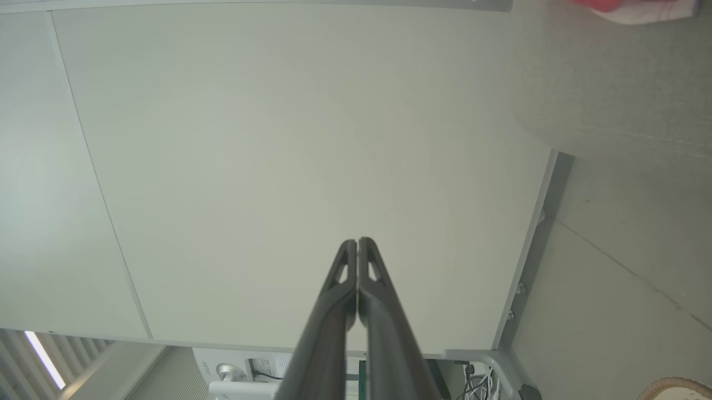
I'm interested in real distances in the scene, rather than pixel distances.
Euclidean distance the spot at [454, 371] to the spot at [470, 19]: 155.5 centimetres
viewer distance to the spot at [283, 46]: 58.4 centimetres
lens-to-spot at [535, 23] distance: 26.0 centimetres
